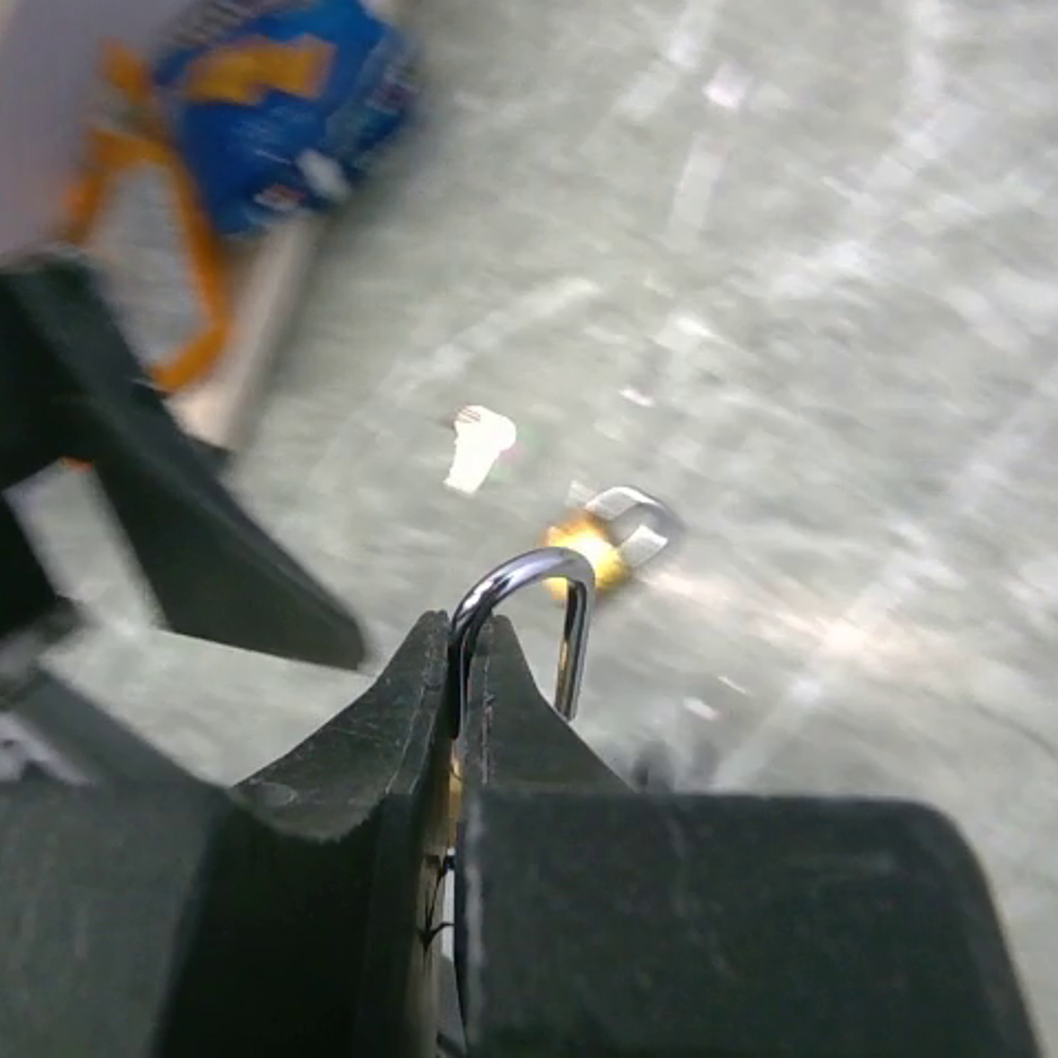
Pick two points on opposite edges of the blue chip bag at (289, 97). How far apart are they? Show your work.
Physical size ~ 16.2 cm
Endpoints: (175, 139), (415, 53)
Size in the image = sqrt((415 - 175)**2 + (139 - 53)**2) = 255 px
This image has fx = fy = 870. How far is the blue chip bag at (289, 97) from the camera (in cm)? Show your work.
Distance from the camera = focal length * physical size / size in the image = 870 * 16.2 / 255 = 55.3 cm
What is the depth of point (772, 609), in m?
0.327
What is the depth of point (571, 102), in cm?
47.9
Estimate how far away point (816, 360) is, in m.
0.348
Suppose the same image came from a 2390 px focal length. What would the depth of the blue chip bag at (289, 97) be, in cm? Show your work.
Distance from the camera = focal length * physical size / size in the image = 2390 * 16.2 / 255 = 151.8 cm
